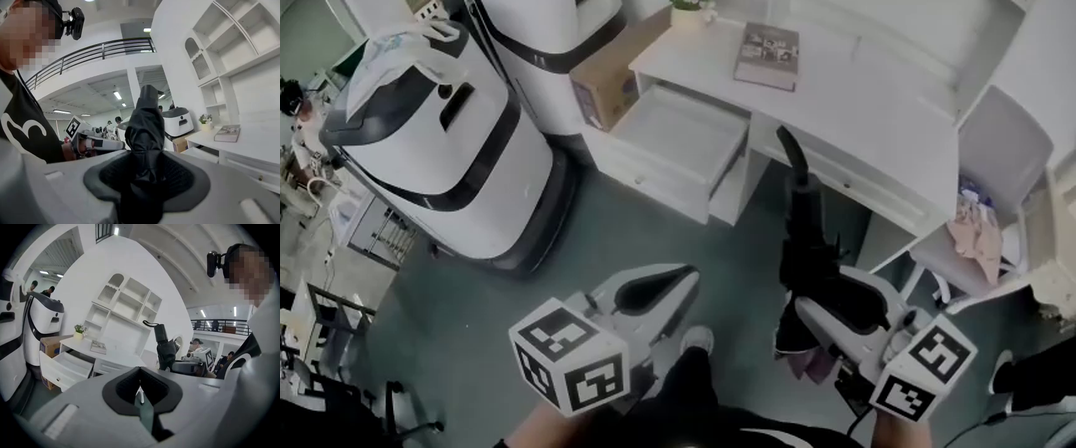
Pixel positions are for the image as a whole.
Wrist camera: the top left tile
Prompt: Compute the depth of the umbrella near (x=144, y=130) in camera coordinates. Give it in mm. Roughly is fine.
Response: 105 millimeters

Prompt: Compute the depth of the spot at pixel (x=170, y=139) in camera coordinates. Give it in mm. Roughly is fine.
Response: 1183 millimeters

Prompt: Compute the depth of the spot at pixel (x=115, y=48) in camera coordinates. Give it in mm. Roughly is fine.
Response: 2310 millimeters

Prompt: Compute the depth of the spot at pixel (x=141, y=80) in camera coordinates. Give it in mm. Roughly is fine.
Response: 3175 millimeters

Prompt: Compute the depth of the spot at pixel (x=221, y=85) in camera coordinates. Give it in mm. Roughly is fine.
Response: 542 millimeters

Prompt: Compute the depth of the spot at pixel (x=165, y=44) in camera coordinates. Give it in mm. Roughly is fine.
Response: 1625 millimeters

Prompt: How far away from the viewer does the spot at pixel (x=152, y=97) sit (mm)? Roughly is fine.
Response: 138 millimeters

